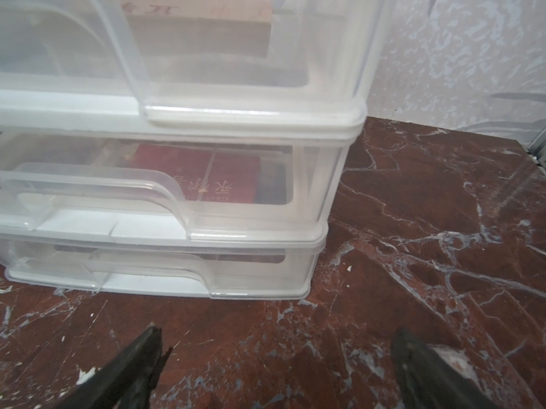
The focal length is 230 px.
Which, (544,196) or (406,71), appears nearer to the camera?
(544,196)

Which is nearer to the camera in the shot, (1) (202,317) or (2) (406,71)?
(1) (202,317)

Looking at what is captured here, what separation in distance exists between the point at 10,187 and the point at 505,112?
0.578 m

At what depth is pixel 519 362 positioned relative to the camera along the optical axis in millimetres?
158

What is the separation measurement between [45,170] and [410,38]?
0.442 m

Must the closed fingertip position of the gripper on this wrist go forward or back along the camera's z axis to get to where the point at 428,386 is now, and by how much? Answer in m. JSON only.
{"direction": "back", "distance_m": 0.023}

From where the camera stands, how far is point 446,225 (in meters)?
0.236

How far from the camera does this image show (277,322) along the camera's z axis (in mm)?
170

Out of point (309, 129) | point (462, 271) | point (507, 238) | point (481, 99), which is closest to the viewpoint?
point (309, 129)

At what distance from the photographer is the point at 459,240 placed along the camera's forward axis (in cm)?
22.4

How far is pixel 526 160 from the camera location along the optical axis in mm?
319

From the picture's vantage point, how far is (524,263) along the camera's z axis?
0.210 meters

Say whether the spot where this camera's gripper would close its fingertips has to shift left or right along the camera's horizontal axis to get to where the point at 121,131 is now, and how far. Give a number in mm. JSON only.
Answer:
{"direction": "left", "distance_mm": 57}

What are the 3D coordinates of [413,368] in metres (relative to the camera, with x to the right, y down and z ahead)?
(0.049, 0.053, 0.080)

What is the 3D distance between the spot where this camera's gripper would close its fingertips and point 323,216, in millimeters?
64

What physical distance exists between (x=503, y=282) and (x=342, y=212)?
14.5 centimetres

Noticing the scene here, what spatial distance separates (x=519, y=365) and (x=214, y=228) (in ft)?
0.732

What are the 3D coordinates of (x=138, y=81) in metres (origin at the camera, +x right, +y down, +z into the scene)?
(-0.045, -0.038, 0.077)

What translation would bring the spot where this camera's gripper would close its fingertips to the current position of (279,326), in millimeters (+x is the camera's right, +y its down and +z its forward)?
(3, 32, 73)

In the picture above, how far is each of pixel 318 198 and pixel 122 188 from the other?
106 millimetres

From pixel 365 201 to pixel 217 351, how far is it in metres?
0.196

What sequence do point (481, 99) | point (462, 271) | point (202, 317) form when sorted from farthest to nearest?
point (481, 99) > point (462, 271) > point (202, 317)

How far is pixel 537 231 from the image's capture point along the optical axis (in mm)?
235

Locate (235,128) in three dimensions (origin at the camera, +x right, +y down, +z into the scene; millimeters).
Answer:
(-14, -25, 83)

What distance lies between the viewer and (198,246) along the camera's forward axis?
13.5 cm

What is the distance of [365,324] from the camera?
6.71 inches

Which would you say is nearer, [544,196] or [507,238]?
[507,238]
